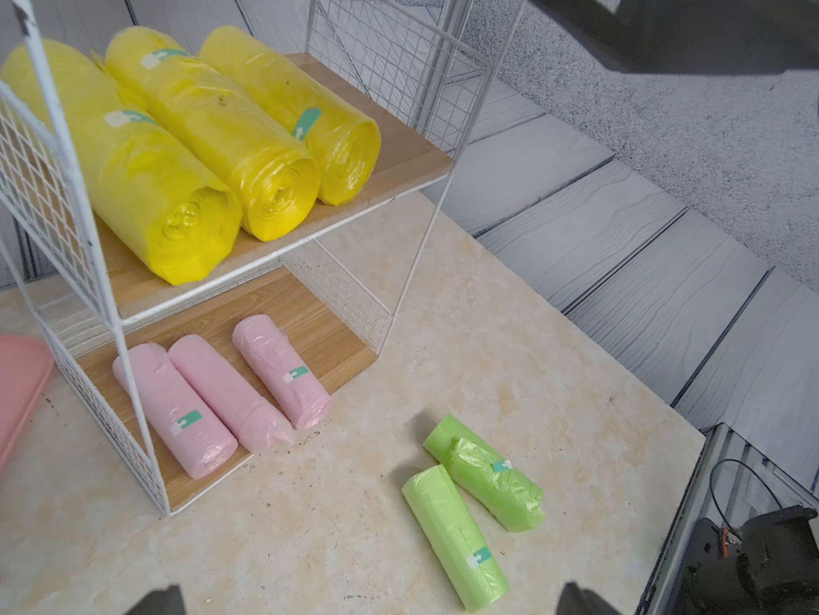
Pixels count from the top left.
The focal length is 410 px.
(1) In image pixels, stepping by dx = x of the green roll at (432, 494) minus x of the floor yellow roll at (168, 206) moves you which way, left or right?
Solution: right
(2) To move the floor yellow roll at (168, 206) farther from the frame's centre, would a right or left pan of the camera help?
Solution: right
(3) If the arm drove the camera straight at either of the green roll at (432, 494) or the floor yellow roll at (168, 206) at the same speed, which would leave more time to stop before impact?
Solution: the green roll
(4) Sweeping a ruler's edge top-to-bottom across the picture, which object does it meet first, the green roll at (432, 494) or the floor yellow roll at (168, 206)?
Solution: the floor yellow roll
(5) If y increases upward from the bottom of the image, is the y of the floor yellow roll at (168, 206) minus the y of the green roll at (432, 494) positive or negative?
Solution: positive
